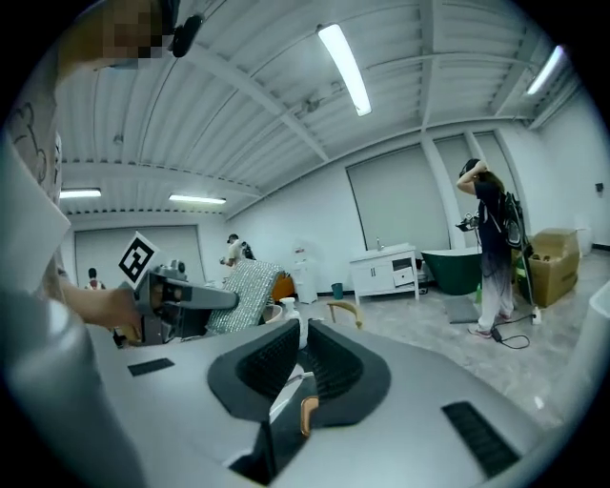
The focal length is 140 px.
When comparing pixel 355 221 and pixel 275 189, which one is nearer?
pixel 355 221

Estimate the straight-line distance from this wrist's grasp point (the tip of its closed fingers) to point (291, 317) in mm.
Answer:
350

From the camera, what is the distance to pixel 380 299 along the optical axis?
7.204 feet

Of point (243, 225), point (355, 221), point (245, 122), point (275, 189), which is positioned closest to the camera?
point (245, 122)

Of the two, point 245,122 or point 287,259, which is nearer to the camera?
point 245,122

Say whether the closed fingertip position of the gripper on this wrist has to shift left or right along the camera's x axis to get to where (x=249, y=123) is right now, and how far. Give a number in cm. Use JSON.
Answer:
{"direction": "left", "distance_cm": 75.3}

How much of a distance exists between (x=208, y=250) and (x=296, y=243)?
9.844 feet

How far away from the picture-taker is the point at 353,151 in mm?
2302

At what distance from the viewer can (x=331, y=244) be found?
293.3cm

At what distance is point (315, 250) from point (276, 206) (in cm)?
151.7

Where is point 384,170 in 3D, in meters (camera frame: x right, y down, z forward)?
(1.529, -1.527, 2.354)

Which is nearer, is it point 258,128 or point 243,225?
point 258,128

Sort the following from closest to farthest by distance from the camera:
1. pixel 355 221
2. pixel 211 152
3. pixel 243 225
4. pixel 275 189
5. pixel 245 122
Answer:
1. pixel 245 122
2. pixel 211 152
3. pixel 355 221
4. pixel 275 189
5. pixel 243 225

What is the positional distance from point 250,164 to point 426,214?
3416 mm

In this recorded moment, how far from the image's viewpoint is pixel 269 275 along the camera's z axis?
20.0 cm

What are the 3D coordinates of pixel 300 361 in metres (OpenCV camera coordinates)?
(-0.013, 0.335, 0.364)

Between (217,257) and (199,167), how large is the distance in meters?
2.928

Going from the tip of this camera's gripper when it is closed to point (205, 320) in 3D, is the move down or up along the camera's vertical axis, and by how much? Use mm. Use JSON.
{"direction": "down", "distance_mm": 62}

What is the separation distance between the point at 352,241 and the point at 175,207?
4503 millimetres

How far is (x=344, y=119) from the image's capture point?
1.747 metres

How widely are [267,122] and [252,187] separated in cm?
190.8

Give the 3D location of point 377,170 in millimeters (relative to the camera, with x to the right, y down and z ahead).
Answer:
(1418, -1545, 2416)

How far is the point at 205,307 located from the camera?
0.538 feet

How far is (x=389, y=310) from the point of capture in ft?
5.851

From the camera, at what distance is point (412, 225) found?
7.344 feet

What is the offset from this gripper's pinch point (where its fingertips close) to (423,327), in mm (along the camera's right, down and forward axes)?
(1286, 791, 1064)

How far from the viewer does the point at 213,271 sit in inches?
157.57
